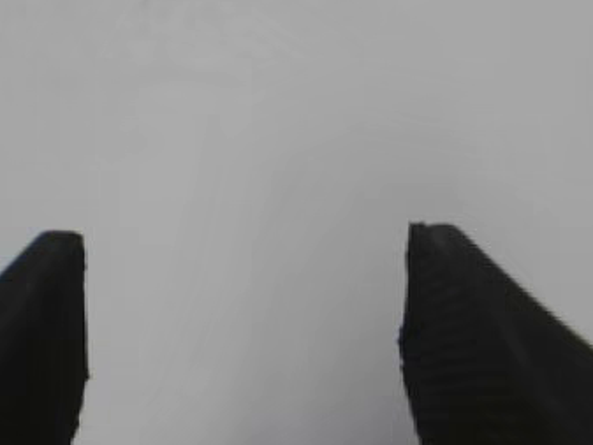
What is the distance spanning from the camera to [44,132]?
1.311ft

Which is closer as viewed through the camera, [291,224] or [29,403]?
[29,403]

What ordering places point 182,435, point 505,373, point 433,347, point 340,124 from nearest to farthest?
1. point 505,373
2. point 433,347
3. point 182,435
4. point 340,124

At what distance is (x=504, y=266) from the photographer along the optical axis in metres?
0.382

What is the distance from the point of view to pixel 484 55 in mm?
438

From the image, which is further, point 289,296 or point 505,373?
point 289,296

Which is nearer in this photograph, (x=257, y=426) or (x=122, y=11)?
(x=257, y=426)

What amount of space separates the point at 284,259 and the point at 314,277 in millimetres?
15

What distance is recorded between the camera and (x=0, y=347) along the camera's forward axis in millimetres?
88

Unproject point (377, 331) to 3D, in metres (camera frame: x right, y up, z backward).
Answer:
(0.033, -0.044, -0.363)

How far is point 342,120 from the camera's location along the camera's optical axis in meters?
0.413

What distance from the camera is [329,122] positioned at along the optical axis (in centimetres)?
41.2

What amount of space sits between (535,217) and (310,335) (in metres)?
0.116

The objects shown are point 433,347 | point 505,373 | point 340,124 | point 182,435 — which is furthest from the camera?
point 340,124

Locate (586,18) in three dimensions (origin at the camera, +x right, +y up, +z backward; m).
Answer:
(0.152, 0.107, -0.453)

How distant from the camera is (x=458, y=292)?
100mm

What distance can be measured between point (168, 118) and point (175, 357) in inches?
4.62

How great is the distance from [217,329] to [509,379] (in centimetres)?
28.0

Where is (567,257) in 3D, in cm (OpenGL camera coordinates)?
(11.6, -1.4, -38.5)

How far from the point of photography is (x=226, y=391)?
1.139 feet

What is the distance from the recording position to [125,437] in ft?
1.105

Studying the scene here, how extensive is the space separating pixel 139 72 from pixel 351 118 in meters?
0.107

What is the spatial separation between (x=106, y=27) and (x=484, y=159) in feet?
0.657
